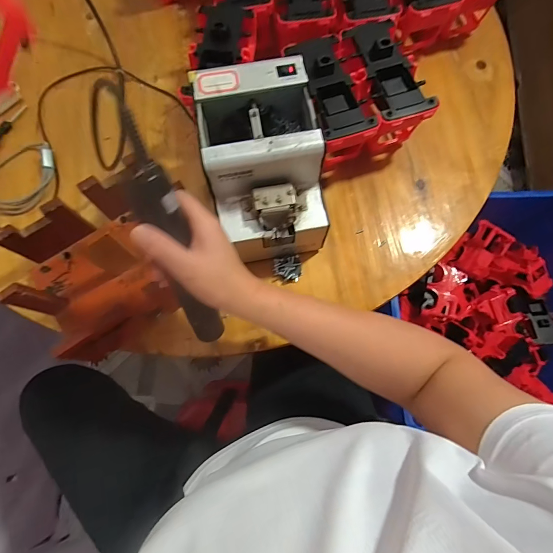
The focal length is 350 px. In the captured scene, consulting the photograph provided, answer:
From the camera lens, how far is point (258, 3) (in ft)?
1.54

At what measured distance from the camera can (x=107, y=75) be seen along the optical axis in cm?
54.6

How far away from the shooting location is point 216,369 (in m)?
1.17

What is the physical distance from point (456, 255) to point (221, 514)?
3.165ft

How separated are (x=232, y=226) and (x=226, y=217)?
0.01m

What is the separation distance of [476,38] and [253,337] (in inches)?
23.22

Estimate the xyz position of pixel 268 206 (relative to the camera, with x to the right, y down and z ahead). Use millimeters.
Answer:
(-9, -74, 369)

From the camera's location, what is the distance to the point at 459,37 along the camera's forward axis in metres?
0.57

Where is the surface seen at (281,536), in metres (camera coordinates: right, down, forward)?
(0.003, 0.150, 0.200)

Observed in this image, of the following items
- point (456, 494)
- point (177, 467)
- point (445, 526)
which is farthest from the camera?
point (177, 467)

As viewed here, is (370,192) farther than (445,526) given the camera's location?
Yes

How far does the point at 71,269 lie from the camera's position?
17.55 inches

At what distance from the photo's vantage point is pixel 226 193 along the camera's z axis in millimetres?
388

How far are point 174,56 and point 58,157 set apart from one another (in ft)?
0.81

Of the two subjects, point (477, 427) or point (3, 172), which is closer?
point (477, 427)

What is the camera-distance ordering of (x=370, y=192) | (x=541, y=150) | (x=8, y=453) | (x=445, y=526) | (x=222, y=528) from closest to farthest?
(x=445, y=526) → (x=222, y=528) → (x=370, y=192) → (x=8, y=453) → (x=541, y=150)

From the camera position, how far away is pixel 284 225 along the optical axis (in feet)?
1.26

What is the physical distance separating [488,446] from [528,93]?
159.2 cm

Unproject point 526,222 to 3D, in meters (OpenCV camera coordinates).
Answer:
(0.724, -0.156, 0.999)

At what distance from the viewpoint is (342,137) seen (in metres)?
0.41

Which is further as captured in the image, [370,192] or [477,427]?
[370,192]

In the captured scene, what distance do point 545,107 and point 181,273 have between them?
1505mm

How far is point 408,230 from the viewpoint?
47.4cm
